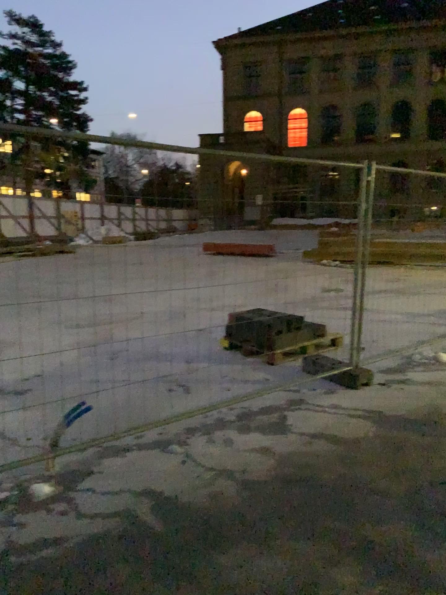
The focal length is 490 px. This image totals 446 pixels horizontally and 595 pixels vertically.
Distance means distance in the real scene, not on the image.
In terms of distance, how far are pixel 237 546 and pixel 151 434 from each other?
1.25 m

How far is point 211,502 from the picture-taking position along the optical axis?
8.67 ft

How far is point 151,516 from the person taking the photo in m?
2.51

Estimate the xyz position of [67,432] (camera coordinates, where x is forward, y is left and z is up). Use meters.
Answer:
(3.41, 1.07, -0.98)

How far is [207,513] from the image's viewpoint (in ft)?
8.34

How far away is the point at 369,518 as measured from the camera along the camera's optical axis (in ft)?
8.30

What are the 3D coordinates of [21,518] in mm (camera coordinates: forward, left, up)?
(2453, 1004, -1134)

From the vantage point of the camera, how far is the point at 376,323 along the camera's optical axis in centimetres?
492

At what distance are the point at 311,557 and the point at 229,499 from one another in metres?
0.57

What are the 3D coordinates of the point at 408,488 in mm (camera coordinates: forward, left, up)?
(2812, -1068, -1127)

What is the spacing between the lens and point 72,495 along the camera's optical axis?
2670 mm

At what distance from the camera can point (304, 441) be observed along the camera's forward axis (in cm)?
337

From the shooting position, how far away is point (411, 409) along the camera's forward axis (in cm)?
394

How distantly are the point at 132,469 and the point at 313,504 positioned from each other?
3.54ft

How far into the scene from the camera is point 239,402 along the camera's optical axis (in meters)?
4.03

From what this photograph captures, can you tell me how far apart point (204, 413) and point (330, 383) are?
1318mm
